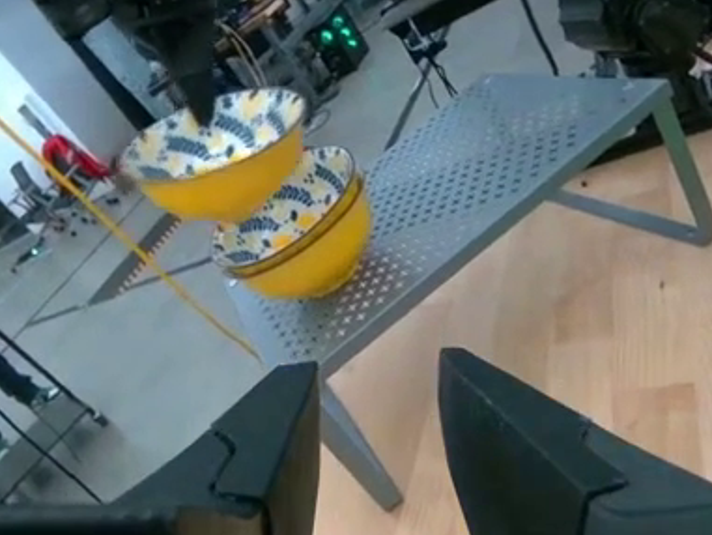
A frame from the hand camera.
Compared with the jaws, is the held bowl seen at column 212, row 150 on the left or the right? Answer in a sentence.
It's left for the held bowl seen at column 212, row 150.
Question for the scene: gripper goes 20 cm ahead in its facing direction — is the held bowl seen at column 212, row 150 still beyond it? (Y/N)
Y
gripper axis vs the stacked bowl seen at column 296, row 219: inside 3 cm? (Y/N)
N
Going 59 cm along the direction the fingers point: short of the stacked bowl seen at column 296, row 219 still? (Y/N)
N
